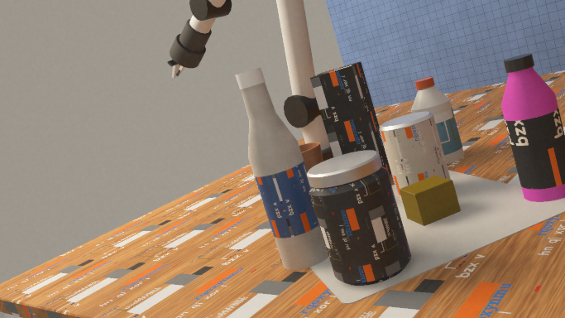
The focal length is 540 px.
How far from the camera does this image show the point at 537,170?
576mm

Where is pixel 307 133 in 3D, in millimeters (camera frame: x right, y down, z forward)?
(52, -53, 1128)

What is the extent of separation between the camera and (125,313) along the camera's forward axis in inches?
26.15

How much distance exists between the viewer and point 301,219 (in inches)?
23.91

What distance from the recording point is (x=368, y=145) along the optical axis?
0.841 metres

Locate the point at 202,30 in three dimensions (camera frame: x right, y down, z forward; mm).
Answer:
(-198, -318, 1332)

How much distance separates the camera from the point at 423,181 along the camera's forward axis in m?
0.656

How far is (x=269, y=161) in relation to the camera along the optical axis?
0.596 m

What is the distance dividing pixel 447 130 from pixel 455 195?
24.3 centimetres

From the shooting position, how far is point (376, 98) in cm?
178.3

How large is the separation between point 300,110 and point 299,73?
0.249 feet

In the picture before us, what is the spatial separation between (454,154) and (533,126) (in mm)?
293

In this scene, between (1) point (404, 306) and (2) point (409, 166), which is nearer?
(1) point (404, 306)

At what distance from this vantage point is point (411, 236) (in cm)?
60.8

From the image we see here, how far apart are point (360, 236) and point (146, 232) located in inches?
25.43

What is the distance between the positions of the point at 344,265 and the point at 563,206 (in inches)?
9.55

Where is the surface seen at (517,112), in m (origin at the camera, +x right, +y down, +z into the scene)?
(0.254, -0.050, 0.569)

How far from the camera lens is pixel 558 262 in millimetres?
453

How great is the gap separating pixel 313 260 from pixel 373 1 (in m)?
1.244
